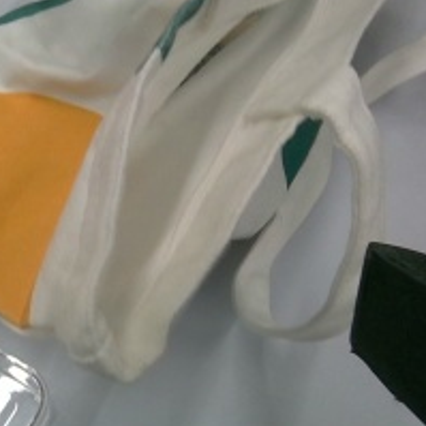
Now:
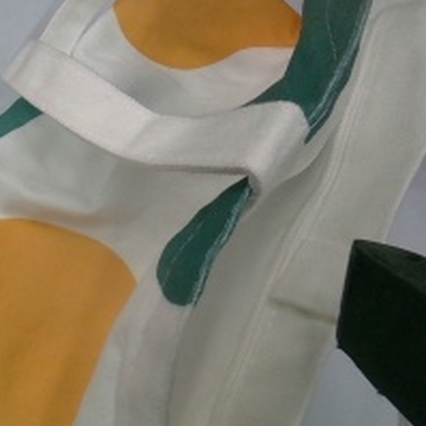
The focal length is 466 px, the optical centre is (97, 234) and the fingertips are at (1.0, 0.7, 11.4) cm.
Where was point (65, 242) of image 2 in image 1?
[62, 113]
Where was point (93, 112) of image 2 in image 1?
out of view
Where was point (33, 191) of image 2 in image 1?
[36, 63]
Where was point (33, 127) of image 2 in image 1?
[42, 18]
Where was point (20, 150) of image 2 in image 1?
[27, 35]
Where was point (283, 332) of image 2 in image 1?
[254, 136]
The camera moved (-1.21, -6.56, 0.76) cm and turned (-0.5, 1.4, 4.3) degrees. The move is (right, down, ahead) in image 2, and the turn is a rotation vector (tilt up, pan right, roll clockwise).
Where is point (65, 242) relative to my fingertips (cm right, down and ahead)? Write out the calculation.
Same point in image 1: (62, 113)
Lens distortion: small
Without the rotation = (62, 113) rotated by (0.5, -1.4, -4.3) degrees = (41, 112)
Disparity in y = 112 - 242 = -130 px
Pixels from centre = 112 - 234 = -122 px
Depth = (focal length * move down - pixels from centre * move ahead) / disparity = (466 * (-6.56) - (-122) * 0.76) / (-130) = (-3056.96 - (-92.72)) / (-130) = -2964.24 / (-130) = 22.8 cm
Right of the camera = (x - centre x) * depth / focal length = (65 - 97) * 22.8 / 466 = -1.6 cm
Down from the camera = (y - centre y) * depth / focal length = (242 - 234) * 22.8 / 466 = 0.4 cm
Offset = (right, down, depth) - fingertips = (-1.6, 0.4, 22.8) - (1.0, 0.7, 11.4) = (-2.6, -0.3, 11.4) cm
If I closed now, would that point be between the fingertips? no
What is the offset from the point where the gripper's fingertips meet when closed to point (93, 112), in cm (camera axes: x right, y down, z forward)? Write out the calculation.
Same point in image 1: out of view, so can't triangulate
Depth: about 17.2 cm
Right of the camera = (x - centre x) * depth / focal length = (93 - 97) * 17.2 / 466 = -0.1 cm
Down from the camera = (y - centre y) * depth / focal length = (112 - 234) * 17.2 / 466 = -4.5 cm
Offset = (right, down, depth) - fingertips = (-0.1, -4.5, 17.2) - (1.0, 0.7, 11.4) = (-1.1, -5.2, 5.8) cm
If I closed now, would that point be between the fingertips? no
